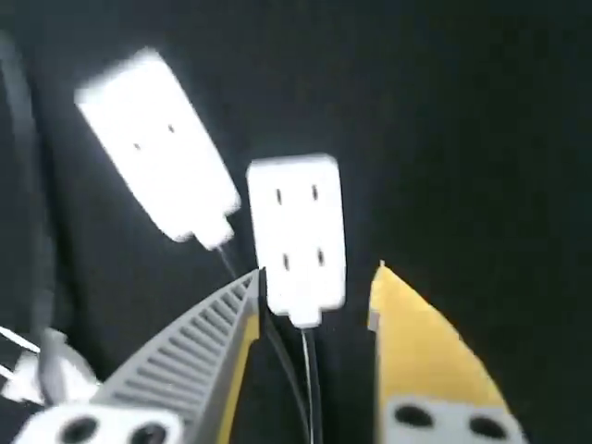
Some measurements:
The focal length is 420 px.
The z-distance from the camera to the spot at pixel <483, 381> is 0.081 m.
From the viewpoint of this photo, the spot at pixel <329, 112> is 0.148 m away.
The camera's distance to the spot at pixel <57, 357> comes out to 0.148 m.
